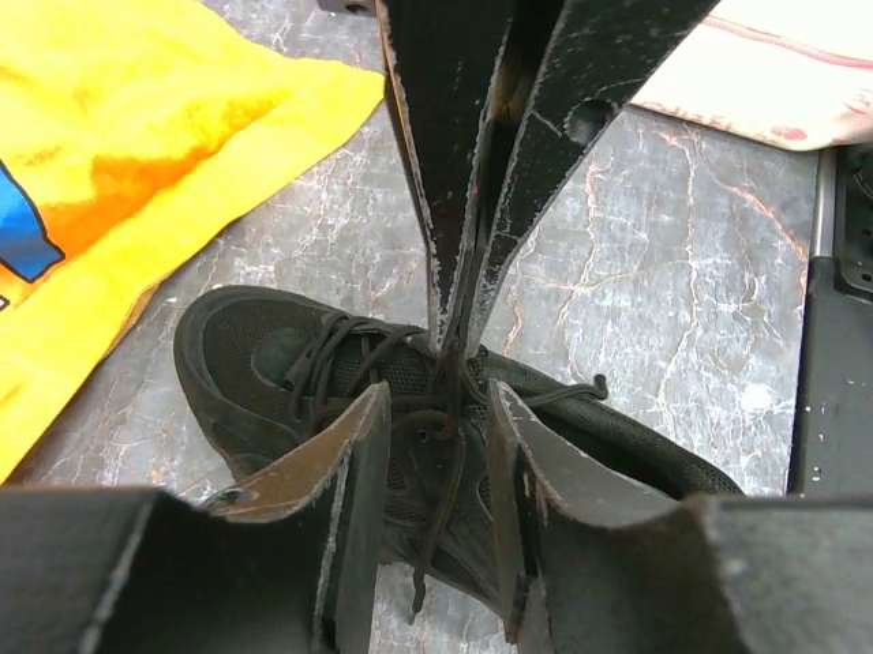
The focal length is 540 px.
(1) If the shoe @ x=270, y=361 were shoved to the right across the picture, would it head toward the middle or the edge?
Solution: The middle.
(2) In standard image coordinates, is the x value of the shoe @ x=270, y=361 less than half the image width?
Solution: Yes.
